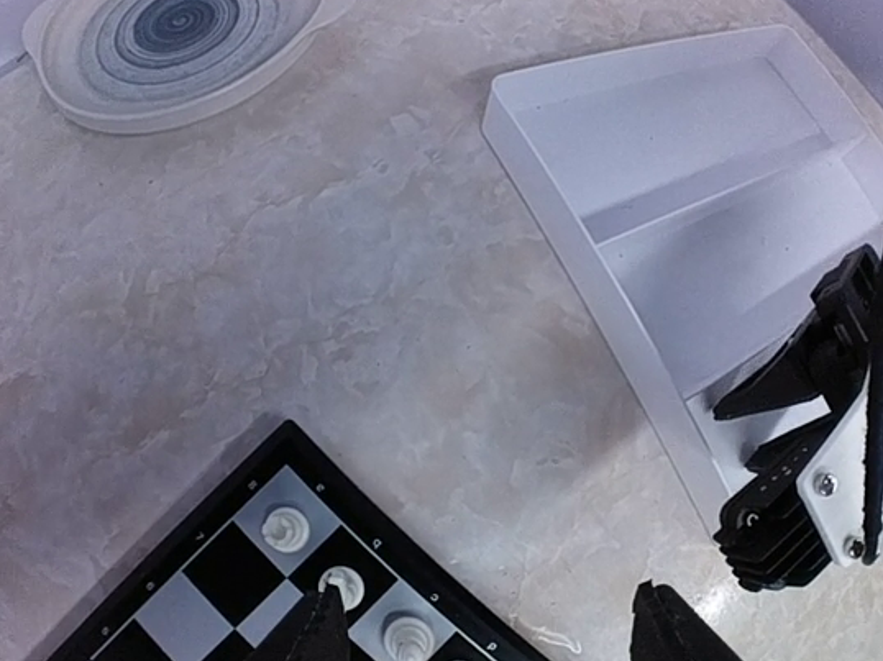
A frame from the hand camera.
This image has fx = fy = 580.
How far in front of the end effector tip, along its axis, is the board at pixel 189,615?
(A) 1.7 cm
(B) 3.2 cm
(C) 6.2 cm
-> C
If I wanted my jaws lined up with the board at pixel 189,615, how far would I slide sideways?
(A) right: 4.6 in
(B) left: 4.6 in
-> B
